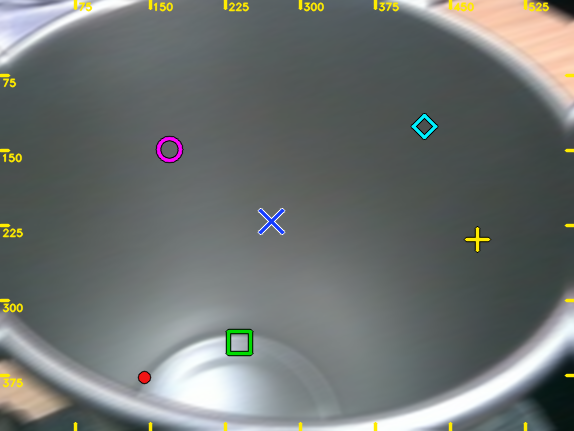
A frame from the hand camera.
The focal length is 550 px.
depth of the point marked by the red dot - 13 cm.
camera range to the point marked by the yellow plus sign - 9 cm.
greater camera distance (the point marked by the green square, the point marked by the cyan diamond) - The point marked by the green square.
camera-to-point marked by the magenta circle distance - 11 cm.
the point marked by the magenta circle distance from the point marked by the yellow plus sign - 6 cm.
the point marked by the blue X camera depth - 13 cm.
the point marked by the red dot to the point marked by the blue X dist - 5 cm.
